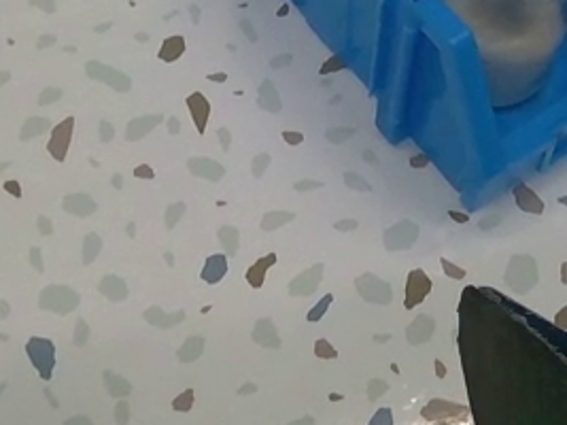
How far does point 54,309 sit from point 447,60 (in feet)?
0.699

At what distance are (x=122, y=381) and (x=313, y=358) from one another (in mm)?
87

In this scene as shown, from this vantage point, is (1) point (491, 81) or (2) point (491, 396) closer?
(2) point (491, 396)

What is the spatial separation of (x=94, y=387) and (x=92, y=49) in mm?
191

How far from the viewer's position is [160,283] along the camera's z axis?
397mm

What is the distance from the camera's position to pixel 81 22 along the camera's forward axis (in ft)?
1.538

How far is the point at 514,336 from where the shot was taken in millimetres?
119

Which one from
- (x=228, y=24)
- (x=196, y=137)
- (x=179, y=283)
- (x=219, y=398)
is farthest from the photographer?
(x=228, y=24)

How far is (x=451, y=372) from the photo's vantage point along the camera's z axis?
37.4 cm

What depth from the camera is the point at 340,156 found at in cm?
42.5

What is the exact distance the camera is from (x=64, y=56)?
1.502 feet

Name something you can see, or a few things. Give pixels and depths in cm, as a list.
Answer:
- bin (419,75): 36.7 cm

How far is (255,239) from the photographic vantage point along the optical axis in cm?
40.6

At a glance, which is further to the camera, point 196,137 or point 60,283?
point 196,137

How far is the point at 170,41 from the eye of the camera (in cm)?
46.1

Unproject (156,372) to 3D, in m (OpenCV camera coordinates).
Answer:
(-0.058, 0.072, 0.377)

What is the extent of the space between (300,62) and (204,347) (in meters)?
0.166

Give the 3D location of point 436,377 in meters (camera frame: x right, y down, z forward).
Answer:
(0.068, 0.073, 0.373)
